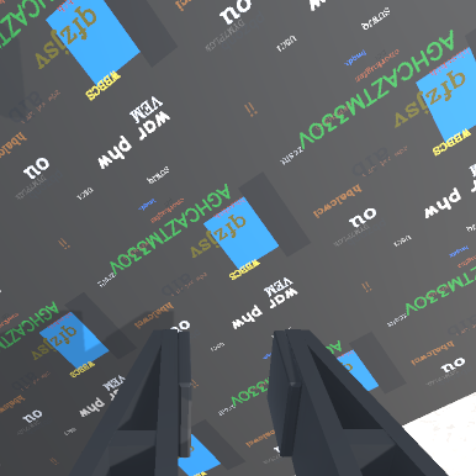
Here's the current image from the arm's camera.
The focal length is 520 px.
Which direction and how far sideways to align the fingertips with the box at x=148, y=189, in cm? Tell me briefly. Answer: 1.7 cm left, roughly.
What's the move from fingertips to point x=418, y=192, per gripper axis, in cm? Reply in plain English. Answer: 4.8 cm right, 2.2 cm up and 3.8 cm forward in the hand's frame.
How much do I need to move up or down, in my own frame, to center the gripper on the box at x=148, y=189, in cm? Answer in a sentence. Answer: Offset is 2.2 cm up.
Would a 2.2 cm advance of the TCP along its approach vector fall short of the box at x=148, y=189? (Y/N) Answer: Y
